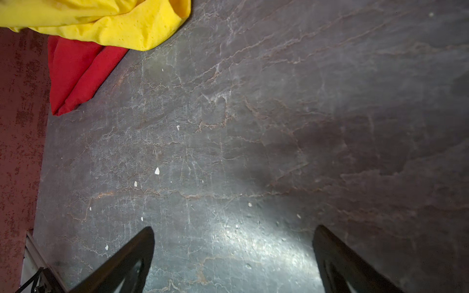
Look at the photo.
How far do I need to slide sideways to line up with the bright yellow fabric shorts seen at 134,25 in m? left: 0.126
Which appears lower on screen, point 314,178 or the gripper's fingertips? the gripper's fingertips
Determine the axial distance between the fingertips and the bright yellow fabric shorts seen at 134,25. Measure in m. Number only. 0.201
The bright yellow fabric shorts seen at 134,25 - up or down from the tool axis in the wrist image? up
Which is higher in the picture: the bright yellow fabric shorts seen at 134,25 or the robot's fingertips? the bright yellow fabric shorts seen at 134,25
